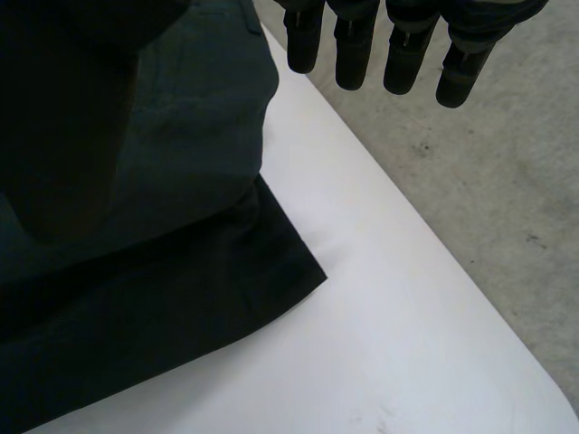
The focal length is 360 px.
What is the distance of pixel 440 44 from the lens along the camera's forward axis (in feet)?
1.751

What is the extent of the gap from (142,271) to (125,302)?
2.3cm

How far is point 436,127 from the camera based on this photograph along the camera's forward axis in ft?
1.833

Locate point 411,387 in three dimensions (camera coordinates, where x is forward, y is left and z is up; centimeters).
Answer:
(30.2, -10.6, -14.8)

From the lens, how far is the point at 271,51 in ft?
2.070

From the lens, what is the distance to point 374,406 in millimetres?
261

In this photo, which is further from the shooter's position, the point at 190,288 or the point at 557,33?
the point at 557,33

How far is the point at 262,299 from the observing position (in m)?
0.253

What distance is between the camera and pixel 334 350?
0.271 metres

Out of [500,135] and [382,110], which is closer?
[500,135]

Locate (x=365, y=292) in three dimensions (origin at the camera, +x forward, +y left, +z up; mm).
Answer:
(344, -76, -76)

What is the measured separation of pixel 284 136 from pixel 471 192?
31.2cm

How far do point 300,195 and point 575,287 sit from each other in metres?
0.422

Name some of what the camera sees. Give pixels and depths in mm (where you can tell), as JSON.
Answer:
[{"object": "grey concrete floor", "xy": [488, 181], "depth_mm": 530}, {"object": "garment", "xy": [200, 136]}]

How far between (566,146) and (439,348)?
1.082ft

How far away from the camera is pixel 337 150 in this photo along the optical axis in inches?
20.95

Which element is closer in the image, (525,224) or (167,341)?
(167,341)

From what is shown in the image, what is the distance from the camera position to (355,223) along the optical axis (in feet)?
1.376
